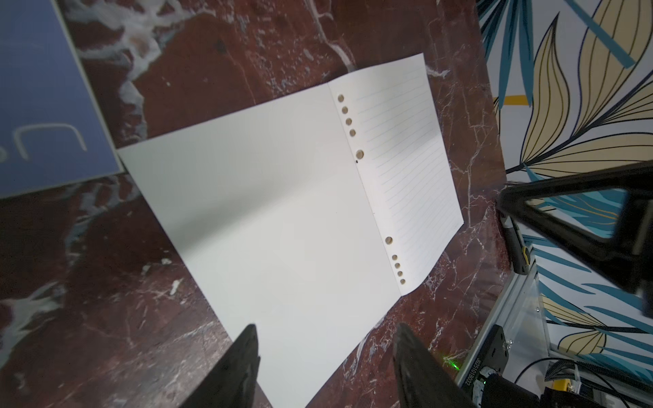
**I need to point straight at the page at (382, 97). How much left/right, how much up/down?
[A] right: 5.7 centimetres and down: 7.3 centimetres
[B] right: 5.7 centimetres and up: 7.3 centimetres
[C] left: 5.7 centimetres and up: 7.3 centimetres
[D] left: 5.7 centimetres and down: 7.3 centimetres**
B

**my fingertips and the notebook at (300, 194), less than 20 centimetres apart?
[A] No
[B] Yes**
B

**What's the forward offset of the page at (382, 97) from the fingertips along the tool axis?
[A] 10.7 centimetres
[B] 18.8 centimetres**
B

